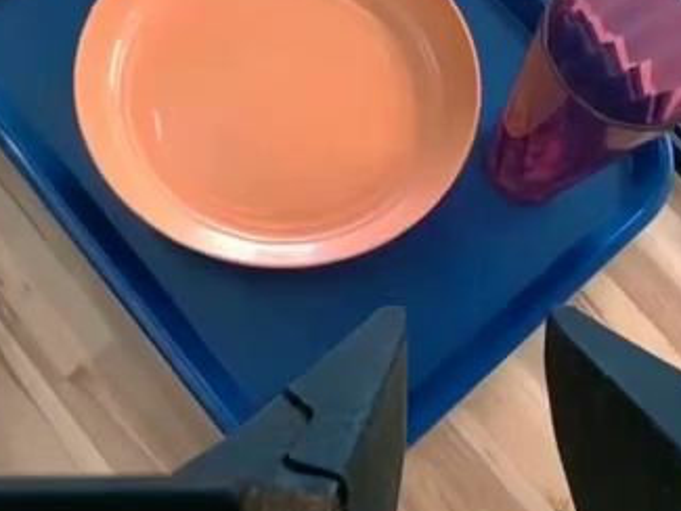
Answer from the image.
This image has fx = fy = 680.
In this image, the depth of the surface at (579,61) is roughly 307 millimetres.
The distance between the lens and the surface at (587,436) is 85 millimetres.
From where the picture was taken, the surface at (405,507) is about 405 millimetres away.
